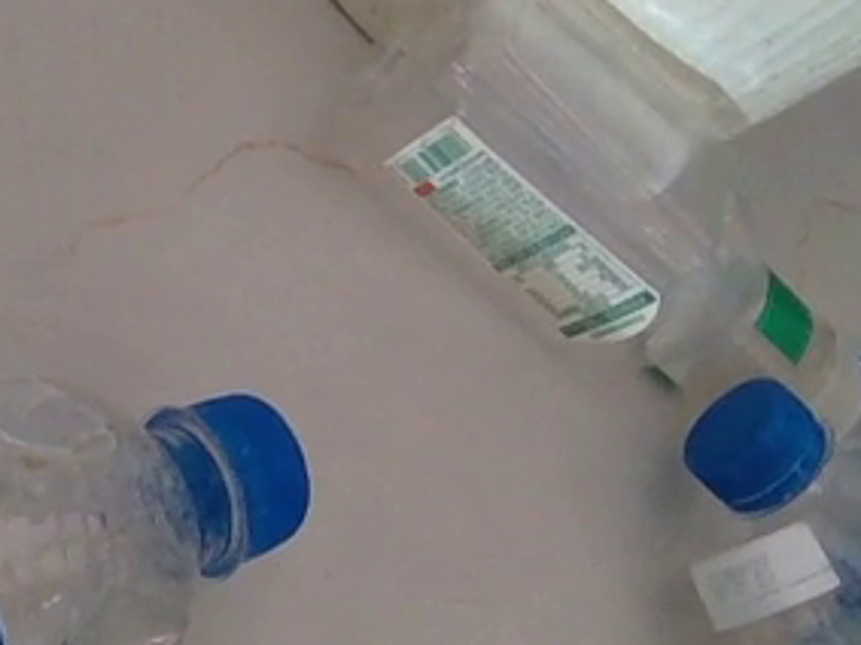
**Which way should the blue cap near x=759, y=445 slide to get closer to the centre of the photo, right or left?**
Left.

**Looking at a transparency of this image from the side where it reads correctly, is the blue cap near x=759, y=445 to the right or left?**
Right.

